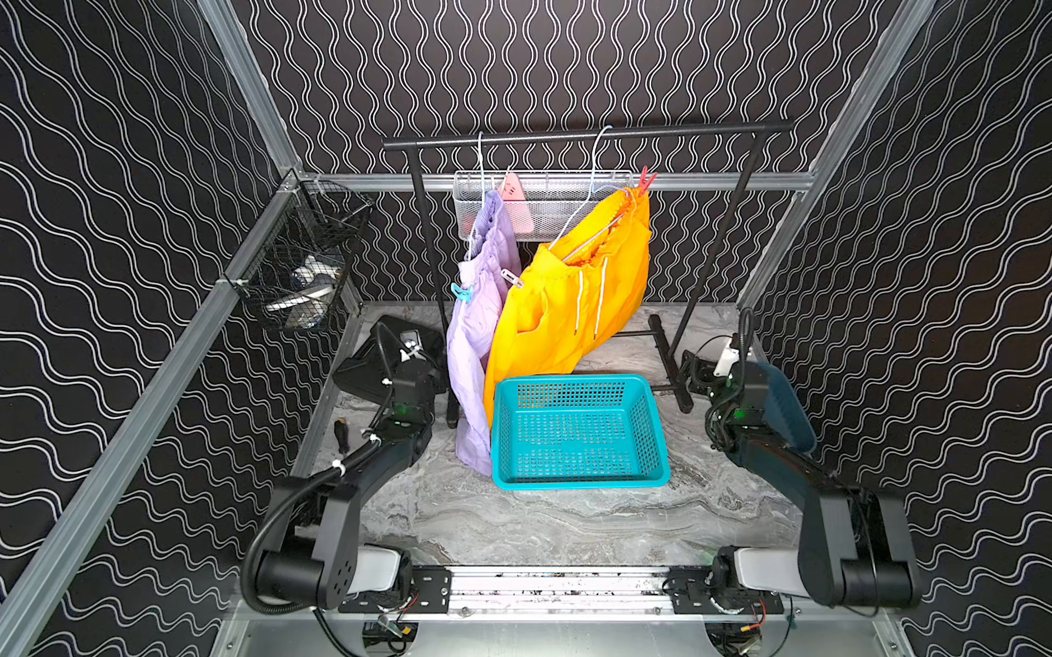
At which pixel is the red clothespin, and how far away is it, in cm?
(645, 183), 79.3 cm
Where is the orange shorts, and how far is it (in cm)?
(575, 297), 80.6 cm
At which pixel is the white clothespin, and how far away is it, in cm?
(507, 274), 63.4 cm
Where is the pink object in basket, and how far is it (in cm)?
(517, 209), 87.9 cm
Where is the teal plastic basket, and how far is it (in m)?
(551, 432), 0.972 m
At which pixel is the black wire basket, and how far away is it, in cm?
(292, 280), 86.0 cm
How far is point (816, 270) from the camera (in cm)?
95.7
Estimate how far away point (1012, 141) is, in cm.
55.4
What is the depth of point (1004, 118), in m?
0.57
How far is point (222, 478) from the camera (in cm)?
73.7
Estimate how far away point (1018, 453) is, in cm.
54.2
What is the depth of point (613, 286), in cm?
91.5
